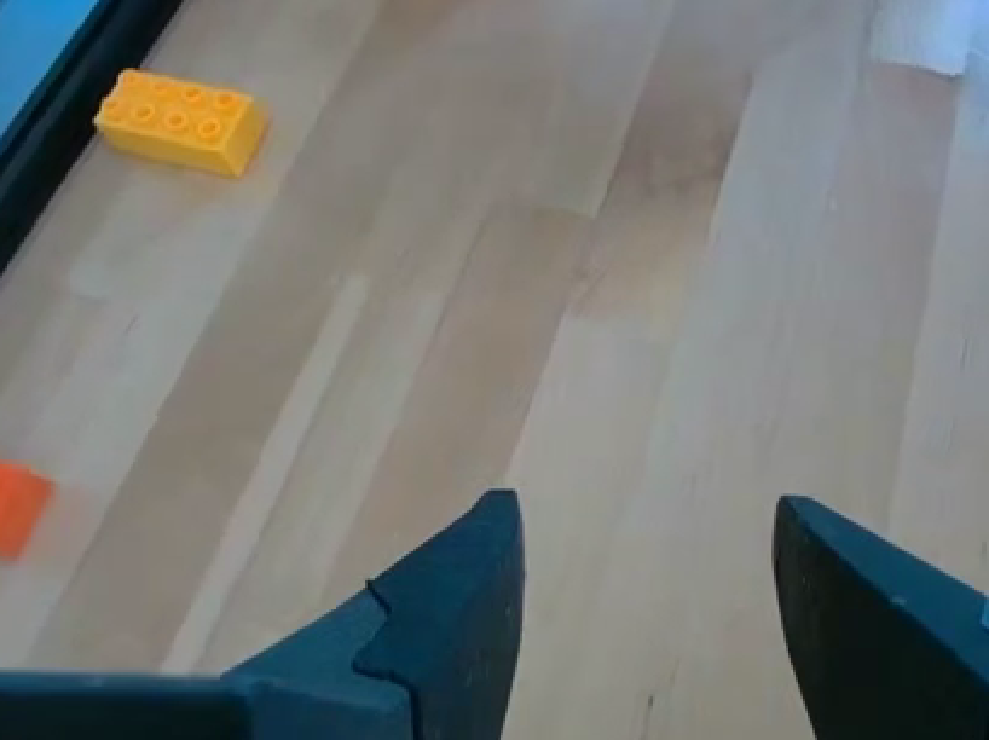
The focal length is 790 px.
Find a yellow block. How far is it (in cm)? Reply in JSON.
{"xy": [177, 122], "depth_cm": 34.8}
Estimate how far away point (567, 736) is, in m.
0.261
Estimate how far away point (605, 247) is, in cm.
33.7
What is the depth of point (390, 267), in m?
0.337
